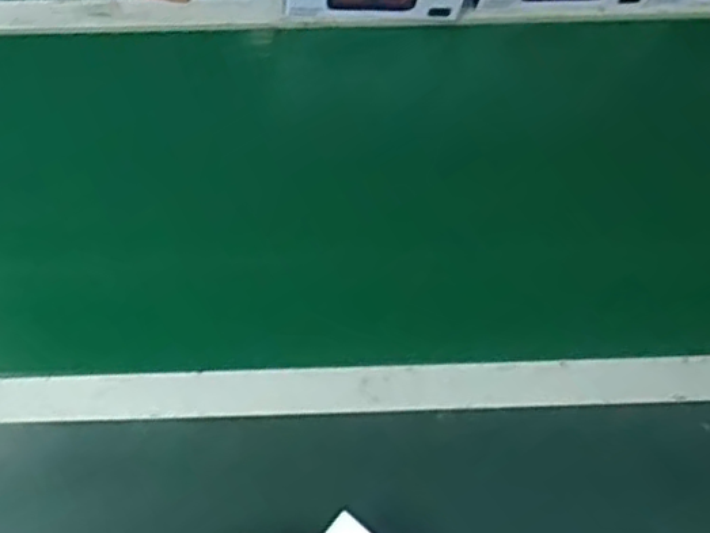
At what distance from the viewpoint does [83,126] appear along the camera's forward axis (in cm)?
80.2

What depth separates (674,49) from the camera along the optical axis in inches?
42.46

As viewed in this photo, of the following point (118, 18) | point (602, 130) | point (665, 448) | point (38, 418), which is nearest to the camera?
point (38, 418)

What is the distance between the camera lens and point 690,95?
3.812 feet

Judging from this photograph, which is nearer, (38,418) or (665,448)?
(38,418)

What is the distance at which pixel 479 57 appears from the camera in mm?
998

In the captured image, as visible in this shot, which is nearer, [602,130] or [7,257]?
[7,257]

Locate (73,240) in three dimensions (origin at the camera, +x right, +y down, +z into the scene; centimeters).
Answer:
(-28.3, -2.5, 80.3)

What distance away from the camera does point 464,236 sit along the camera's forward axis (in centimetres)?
120.9

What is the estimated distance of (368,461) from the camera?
0.678 m

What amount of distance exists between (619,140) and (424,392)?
616mm

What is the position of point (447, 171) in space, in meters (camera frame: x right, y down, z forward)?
(0.117, -0.128, 1.123)

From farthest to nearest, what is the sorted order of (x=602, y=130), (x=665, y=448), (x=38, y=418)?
1. (x=602, y=130)
2. (x=665, y=448)
3. (x=38, y=418)

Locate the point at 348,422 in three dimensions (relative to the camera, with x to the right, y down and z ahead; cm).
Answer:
(-0.9, 12.3, 68.7)

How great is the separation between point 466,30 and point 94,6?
42.4cm

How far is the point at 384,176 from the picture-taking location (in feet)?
3.769

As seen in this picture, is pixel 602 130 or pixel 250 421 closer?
pixel 250 421

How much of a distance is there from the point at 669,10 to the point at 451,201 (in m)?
0.342

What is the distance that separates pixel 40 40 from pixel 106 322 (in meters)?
0.296

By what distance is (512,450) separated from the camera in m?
0.723

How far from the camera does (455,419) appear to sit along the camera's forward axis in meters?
0.720

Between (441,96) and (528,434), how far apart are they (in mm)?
471

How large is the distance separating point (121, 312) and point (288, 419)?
9.90 inches
